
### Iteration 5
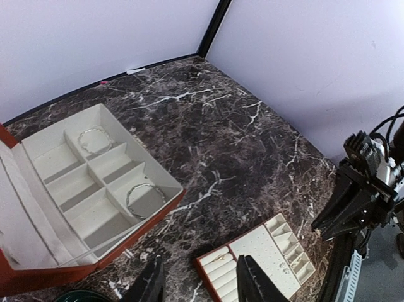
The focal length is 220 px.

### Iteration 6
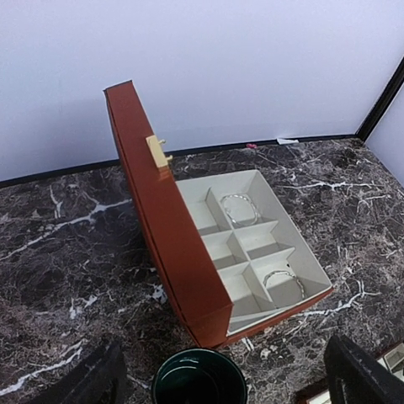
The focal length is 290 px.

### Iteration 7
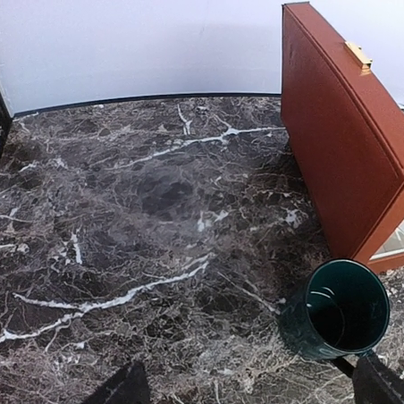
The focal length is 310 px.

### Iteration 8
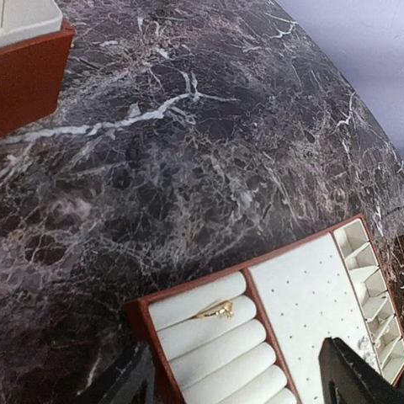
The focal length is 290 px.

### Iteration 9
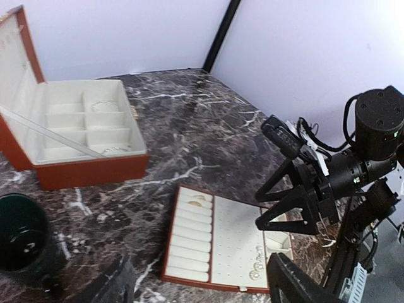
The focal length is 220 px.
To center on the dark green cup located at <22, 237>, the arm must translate left.
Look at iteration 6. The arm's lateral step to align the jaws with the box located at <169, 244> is 3.2cm to the left.
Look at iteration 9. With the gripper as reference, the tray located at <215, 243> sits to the right.
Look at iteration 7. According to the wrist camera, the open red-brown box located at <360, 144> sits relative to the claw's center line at 5.1cm up.
